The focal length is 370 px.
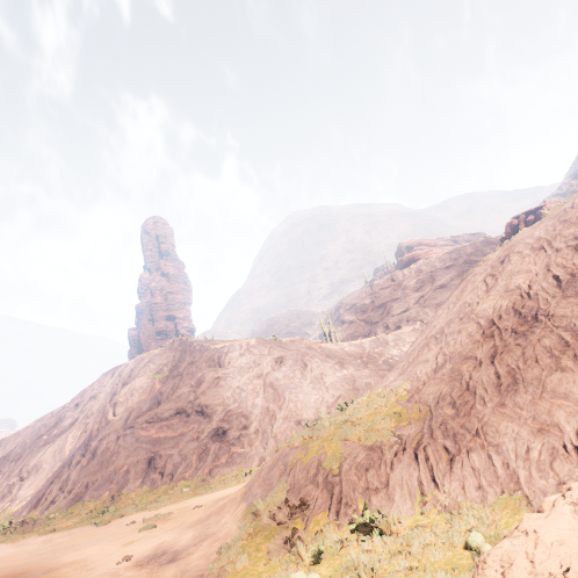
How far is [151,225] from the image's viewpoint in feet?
238

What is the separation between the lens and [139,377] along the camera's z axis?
126 feet

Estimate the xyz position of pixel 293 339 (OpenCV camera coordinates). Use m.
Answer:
(0.76, 8.19, 57.91)

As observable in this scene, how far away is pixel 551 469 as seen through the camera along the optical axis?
6.77m

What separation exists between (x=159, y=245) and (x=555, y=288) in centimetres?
6867

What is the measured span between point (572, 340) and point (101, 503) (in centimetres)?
2590

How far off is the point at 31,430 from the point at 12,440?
4.14m

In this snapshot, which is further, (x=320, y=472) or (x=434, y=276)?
(x=434, y=276)

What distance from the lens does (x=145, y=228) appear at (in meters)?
72.7

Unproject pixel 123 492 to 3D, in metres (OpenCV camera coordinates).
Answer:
(-10.22, 12.77, 23.14)

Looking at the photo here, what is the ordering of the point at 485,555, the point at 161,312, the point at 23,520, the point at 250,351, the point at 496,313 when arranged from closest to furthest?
the point at 485,555 → the point at 496,313 → the point at 23,520 → the point at 250,351 → the point at 161,312

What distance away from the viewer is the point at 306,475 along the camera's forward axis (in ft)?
33.6

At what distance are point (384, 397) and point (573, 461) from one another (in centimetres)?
685

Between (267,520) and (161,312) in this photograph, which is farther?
(161,312)

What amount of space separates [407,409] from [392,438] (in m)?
1.87

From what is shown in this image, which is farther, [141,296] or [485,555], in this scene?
[141,296]

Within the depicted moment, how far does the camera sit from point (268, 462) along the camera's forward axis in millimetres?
14311

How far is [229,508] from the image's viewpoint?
12.7 meters

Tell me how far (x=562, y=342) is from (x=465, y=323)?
4249 mm

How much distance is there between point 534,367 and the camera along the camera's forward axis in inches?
348

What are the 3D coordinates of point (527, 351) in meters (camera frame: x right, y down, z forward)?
(6.41, 1.70, 9.38)

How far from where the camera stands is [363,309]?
5900 cm

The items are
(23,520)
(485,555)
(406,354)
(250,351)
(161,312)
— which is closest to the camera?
(485,555)
